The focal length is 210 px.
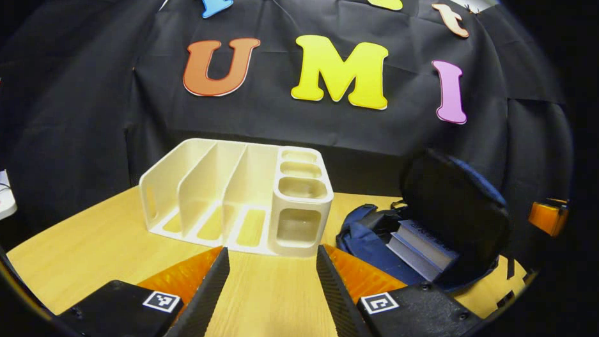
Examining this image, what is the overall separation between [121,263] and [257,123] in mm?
613

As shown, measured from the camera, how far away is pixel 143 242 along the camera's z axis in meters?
0.265

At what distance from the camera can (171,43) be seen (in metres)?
0.571

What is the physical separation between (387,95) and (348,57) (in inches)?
8.19

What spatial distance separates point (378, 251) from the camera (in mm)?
345

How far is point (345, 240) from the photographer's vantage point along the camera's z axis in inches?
14.69

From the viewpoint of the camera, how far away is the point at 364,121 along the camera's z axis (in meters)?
0.666

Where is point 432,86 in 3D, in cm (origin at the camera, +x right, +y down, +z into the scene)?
(50.9, -34.3, 57.8)

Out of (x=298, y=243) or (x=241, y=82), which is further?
(x=241, y=82)

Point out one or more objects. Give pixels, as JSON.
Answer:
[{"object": "wooden table", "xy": [82, 253]}]

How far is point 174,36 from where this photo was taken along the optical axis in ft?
1.856

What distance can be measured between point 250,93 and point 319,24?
424mm

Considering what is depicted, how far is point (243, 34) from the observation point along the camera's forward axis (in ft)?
1.968

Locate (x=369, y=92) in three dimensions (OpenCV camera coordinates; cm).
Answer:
(25.6, -30.3, 64.4)

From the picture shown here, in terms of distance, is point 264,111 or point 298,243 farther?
point 264,111

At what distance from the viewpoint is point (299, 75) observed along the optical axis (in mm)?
642

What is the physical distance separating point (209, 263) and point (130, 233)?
324 millimetres
